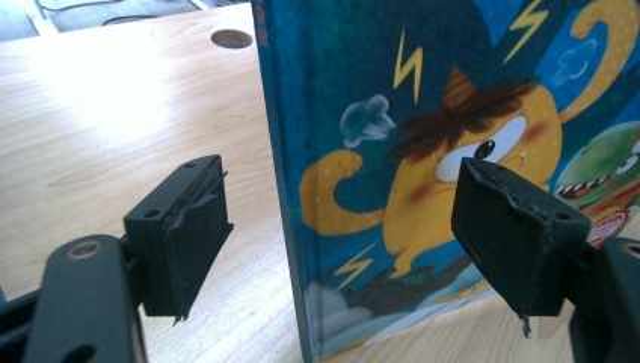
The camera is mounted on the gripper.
1. Which has the larger depth value, pixel column 323, row 105 or pixel column 47, row 210?
pixel column 47, row 210
2. Which has the larger depth value, pixel column 483, row 58 or pixel column 363, row 342?
pixel column 363, row 342
3. Which has the larger depth value, pixel column 329, row 214 or pixel column 169, row 220?
pixel column 329, row 214
4. From the camera, how far is pixel column 411, row 220 (centimeters)?
12.4 cm
